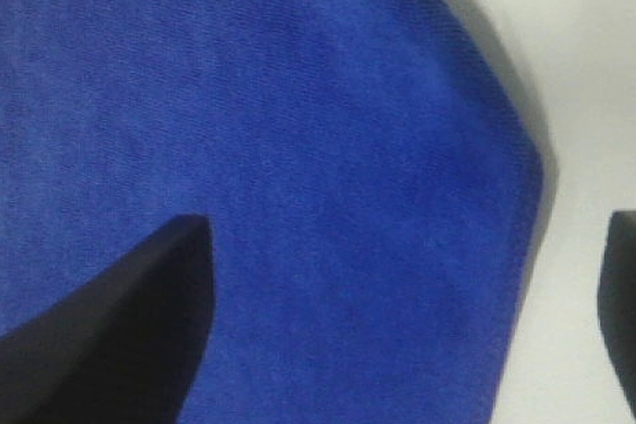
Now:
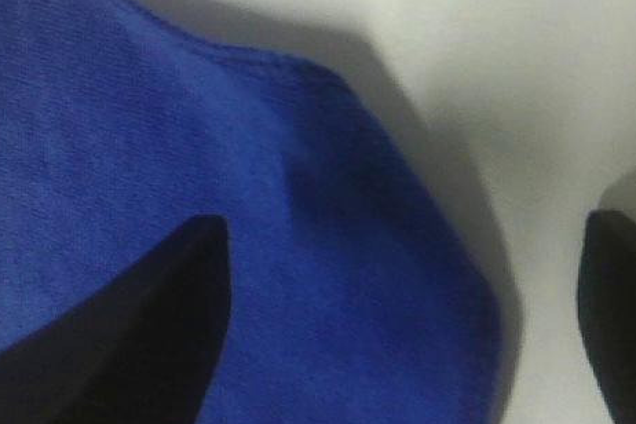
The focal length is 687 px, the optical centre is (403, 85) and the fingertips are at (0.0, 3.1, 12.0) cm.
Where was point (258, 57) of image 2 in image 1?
out of view
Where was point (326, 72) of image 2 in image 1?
out of view
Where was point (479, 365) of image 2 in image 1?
[527, 198]
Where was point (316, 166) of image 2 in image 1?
[418, 61]
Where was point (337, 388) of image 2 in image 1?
[417, 231]
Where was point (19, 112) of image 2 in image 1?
[181, 35]
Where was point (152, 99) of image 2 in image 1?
[289, 21]
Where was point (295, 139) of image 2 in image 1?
[406, 39]
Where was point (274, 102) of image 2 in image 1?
[396, 10]
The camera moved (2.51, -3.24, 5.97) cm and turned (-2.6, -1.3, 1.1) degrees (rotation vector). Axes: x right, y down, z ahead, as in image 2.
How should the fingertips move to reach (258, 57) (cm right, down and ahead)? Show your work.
Match in image 1: out of view, so can't triangulate
Depth ≈ 12.7 cm
Right of the camera = (x - centre x) × depth / focal length = (258 - 403) × 12.7 / 687 = -2.7 cm
Down from the camera = (y - centre y) × depth / focal length = (57 - 85) × 12.7 / 687 = -0.5 cm
Offset = (right, down, depth) - fingertips = (-2.7, -0.5, 12.7) - (0.0, 3.1, 12.0) = (-2.7, -3.6, 0.7) cm
Would the fingertips close on that exact spot? no
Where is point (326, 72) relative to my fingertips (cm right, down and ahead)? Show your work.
Match in image 1: out of view, so can't triangulate
Depth ≈ 12.7 cm
Right of the camera = (x - centre x) × depth / focal length = (326 - 403) × 12.7 / 687 = -1.4 cm
Down from the camera = (y - centre y) × depth / focal length = (72 - 85) × 12.7 / 687 = -0.2 cm
Offset = (right, down, depth) - fingertips = (-1.4, -0.2, 12.7) - (0.0, 3.1, 12.0) = (-1.4, -3.3, 0.7) cm
Would the fingertips close on that exact spot? no
